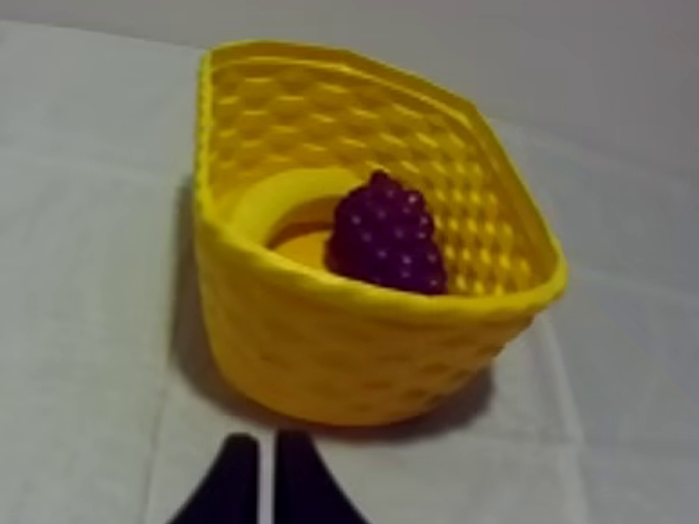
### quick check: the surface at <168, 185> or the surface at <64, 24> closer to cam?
the surface at <168, 185>

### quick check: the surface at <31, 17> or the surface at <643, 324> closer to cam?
the surface at <643, 324>

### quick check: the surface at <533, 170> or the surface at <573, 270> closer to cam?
the surface at <573, 270>

